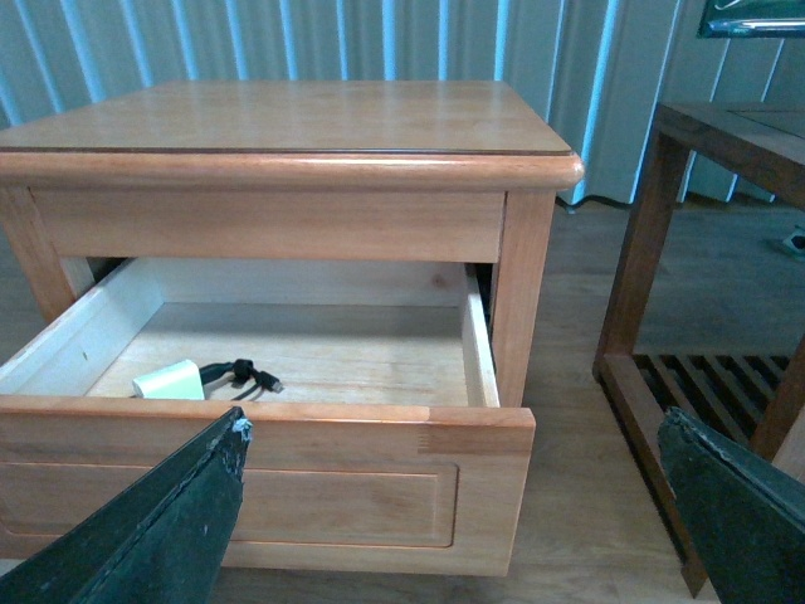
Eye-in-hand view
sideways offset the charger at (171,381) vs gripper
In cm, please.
Maybe 19.2 cm to the left.
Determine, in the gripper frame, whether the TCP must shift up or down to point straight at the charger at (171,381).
It's down in the gripper's frame.
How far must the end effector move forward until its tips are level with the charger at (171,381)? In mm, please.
236 mm ahead.
